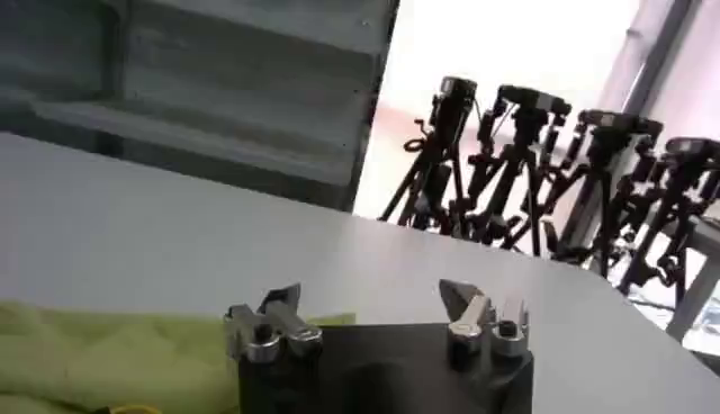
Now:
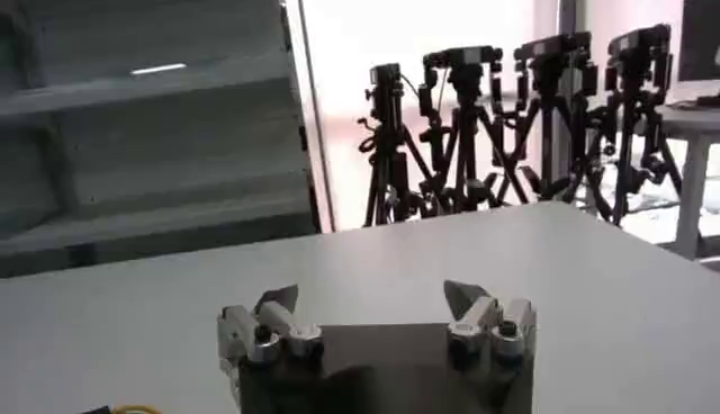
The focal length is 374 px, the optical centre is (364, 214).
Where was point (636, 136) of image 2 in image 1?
[662, 235]
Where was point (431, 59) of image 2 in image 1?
[506, 90]
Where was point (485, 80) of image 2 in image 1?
[546, 129]
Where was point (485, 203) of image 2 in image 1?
[500, 241]
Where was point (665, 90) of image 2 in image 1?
[708, 204]
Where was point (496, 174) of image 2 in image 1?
[520, 219]
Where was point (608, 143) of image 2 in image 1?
[630, 230]
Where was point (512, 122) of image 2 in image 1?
[552, 176]
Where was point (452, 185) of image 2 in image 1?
[477, 213]
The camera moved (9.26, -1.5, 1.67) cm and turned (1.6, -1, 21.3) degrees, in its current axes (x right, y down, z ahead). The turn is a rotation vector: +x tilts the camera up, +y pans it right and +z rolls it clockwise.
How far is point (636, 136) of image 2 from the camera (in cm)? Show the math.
Match in image 1: (662, 235)
Lens distortion: small
Corrected for the turn = (662, 235) rotated by (-1.6, 1, -21.3) degrees = (661, 133)
Shift in x = 661 − 636 = 25 px
Pixels from centre = 661 − 364 = 297 px
Depth = (focal length × move right − pixels from centre × move ahead) / shift = (374 × 9.26 − 297 × 1.67) / 25 = (3463.24 − 495.99) / 25 = 2967.25 / 25 = 118.7 cm
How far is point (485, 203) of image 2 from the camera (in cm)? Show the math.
Match in image 1: (500, 241)
Lens distortion: small
Corrected for the turn = (500, 241) rotated by (-1.6, 1, -21.3) degrees = (510, 199)
Shift in x = 510 − 485 = 25 px
Pixels from centre = 510 − 364 = 146 px
Depth = (focal length × move right − pixels from centre × move ahead) / shift = (374 × 9.26 − 146 × 1.67) / 25 = (3463.24 − 243.82) / 25 = 3219.42 / 25 = 128.8 cm
